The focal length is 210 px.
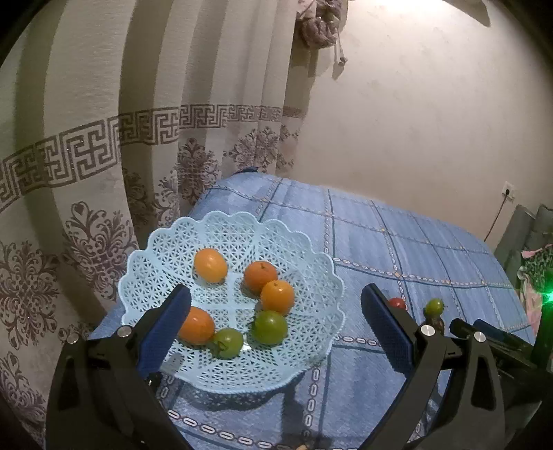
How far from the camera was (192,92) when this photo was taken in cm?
32.2

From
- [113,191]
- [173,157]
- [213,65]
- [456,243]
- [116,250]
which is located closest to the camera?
[113,191]

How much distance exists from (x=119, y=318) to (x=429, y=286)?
1.469 feet

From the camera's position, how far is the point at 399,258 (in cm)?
33.4

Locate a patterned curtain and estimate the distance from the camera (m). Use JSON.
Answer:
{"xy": [103, 156], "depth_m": 0.142}

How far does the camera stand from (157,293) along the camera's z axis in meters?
0.192

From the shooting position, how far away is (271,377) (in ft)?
0.430

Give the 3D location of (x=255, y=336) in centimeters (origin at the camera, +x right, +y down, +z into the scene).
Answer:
(-1.8, 10.1, 17.7)

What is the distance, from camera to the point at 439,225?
475 mm

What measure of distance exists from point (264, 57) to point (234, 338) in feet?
2.181

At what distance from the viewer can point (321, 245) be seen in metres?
0.330

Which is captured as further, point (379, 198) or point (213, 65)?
point (379, 198)

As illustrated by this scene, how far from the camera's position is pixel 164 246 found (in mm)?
223

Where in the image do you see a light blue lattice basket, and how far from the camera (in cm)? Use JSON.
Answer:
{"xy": [311, 287], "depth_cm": 22.8}

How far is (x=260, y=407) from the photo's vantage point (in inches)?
5.25

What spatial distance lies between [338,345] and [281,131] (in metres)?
1.026

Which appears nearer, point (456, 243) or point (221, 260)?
point (221, 260)

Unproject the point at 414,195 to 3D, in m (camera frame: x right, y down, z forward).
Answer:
(0.807, -0.186, 1.030)

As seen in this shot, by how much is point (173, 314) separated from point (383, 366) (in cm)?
22.0
